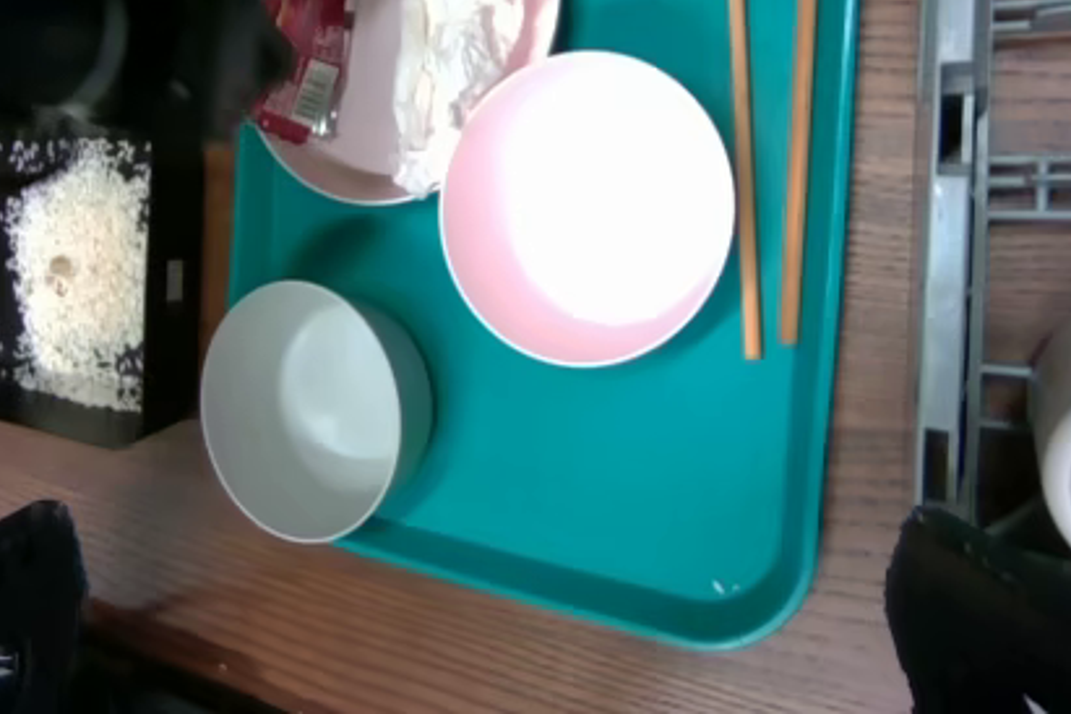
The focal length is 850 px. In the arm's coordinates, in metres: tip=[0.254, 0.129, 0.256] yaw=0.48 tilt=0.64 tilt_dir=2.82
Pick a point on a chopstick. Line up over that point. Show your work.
Chopstick: at (798, 118)
Where the gripper would land: (795, 339)
Gap right in the picture ≈ 0.001 m
Gap up in the picture ≈ 0.085 m
Picture right, in the arm's axes = (cos(yaw), sin(yaw)) = (cos(0.48), sin(0.48)) = (0.887, 0.462)
Picture up, in the arm's axes = (-sin(yaw), cos(yaw)) = (-0.462, 0.887)
Move = gap right × picture right + gap up × picture up = 0.001 × (0.887, 0.462) + 0.085 × (-0.462, 0.887) = (-0.038, 0.076) m
New position = tip + move = (0.254, 0.129) + (-0.038, 0.076) = (0.216, 0.205) m
Length of the move = √((-0.038)² + 0.076²) = 0.085 m
Lined up to begin with (within 0.02 m)? 0.085 ≥ 0.02, so no
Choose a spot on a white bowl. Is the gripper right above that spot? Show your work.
White bowl: at (314, 376)
Where the gripper would land: (795, 339)
Gap right in the picture ≈ -0.237 m
Gap up in the picture ≈ -0.031 m
Picture right, in the arm's axes = (cos(yaw), sin(yaw)) = (cos(0.48), sin(0.48)) = (0.887, 0.462)
Picture up, in the arm's axes = (-sin(yaw), cos(yaw)) = (-0.462, 0.887)
Move = gap right × picture right + gap up × picture up = -0.237 × (0.887, 0.462) + (-0.031) × (-0.462, 0.887) = (-0.196, -0.137) m
New position = tip + move = (0.254, 0.129) + (-0.196, -0.137) = (0.058, -0.008) m
Length of the move = √((-0.196)² + (-0.137)²) = 0.239 m
Lined up (within 0.02 m)? 0.239 ≥ 0.02, so no
